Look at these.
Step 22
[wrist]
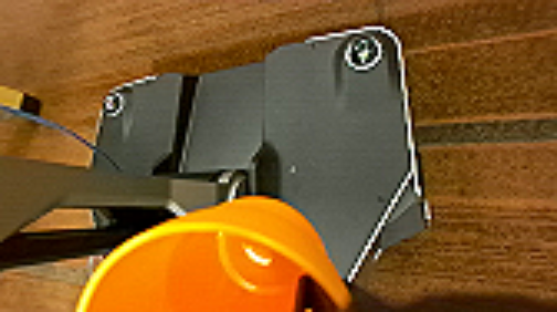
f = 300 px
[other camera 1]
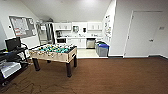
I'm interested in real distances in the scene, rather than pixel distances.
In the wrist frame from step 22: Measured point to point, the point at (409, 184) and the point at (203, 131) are 390 millimetres apart.
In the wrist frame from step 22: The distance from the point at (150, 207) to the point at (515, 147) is 692 millimetres.
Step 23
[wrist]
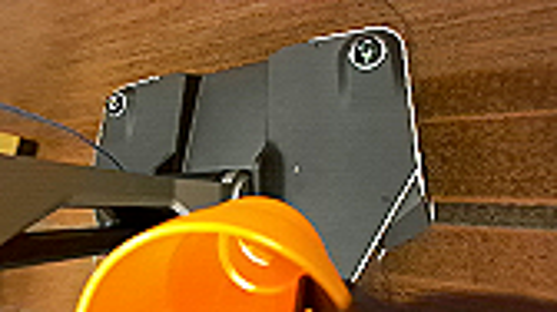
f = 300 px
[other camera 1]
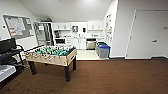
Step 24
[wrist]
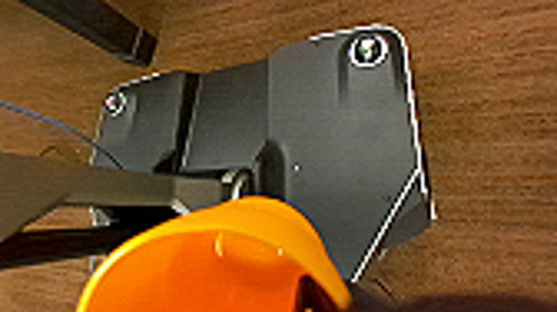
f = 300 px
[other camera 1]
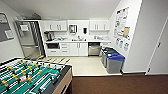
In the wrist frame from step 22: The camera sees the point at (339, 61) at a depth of 492 millimetres.
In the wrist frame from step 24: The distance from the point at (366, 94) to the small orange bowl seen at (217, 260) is 365 millimetres.
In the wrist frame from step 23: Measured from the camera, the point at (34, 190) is 228 millimetres away.
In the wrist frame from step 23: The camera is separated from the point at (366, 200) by 416 millimetres.
